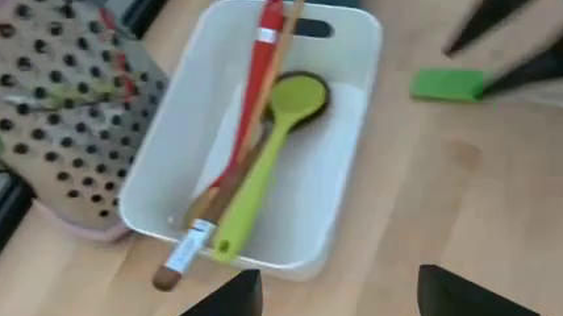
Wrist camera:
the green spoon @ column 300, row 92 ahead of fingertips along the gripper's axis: 0.264 meters
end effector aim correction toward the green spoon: left 0.008 meters, then up 0.025 meters
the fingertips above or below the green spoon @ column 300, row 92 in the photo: below
